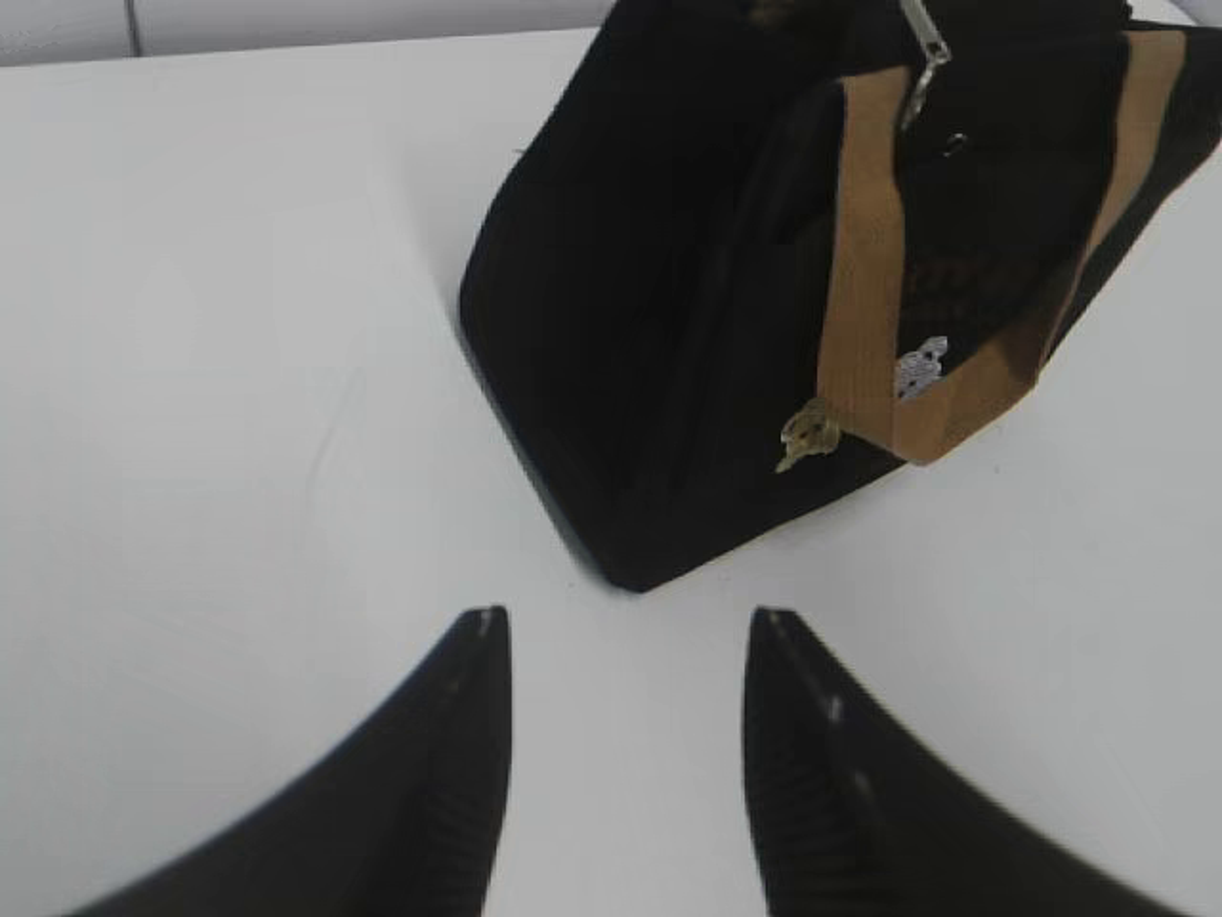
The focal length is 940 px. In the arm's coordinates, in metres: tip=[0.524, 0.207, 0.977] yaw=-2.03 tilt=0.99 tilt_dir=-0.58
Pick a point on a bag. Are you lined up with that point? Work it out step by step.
Bag: pixel (650, 325)
Where the gripper would land if it went straight down: below the image
Error right in the image ≈ 0.034 m
Error up in the image ≈ 0.179 m
Image right, in the arm's axes = (cos(yaw), sin(yaw)) = (cos(-2.03), sin(-2.03)) = (-0.443, -0.896)
Image up, in the arm's axes = (-sin(yaw), cos(yaw)) = (0.896, -0.443)
Move = error right * image right + error up * image up = 0.034 * (-0.443, -0.896) + 0.179 * (0.896, -0.443) = (0.145, -0.110) m
Target = tip + move = (0.524, 0.207) + (0.145, -0.110) = (0.669, 0.097) m
Length of the move = sqrt(0.145^2 + (-0.110)^2) = 0.182 m
Lined up (within 0.02 m)? 0.182 >= 0.02, so no
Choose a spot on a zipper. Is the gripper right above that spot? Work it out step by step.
Zipper: pixel (930, 42)
Where the gripper would land if it went straight down: below the image
Error right in the image ≈ 0.087 m
Error up in the image ≈ 0.189 m
Image right, in the arm's axes = (cos(yaw), sin(yaw)) = (cos(-2.03), sin(-2.03)) = (-0.443, -0.896)
Image up, in the arm's axes = (-sin(yaw), cos(yaw)) = (0.896, -0.443)
Move = error right * image right + error up * image up = 0.087 * (-0.443, -0.896) + 0.189 * (0.896, -0.443) = (0.131, -0.162) m
Target = tip + move = (0.524, 0.207) + (0.131, -0.162) = (0.655, 0.045) m
Length of the move = sqrt(0.131^2 + (-0.162)^2) = 0.208 m
Lined up (within 0.02 m)? 0.208 >= 0.02, so no
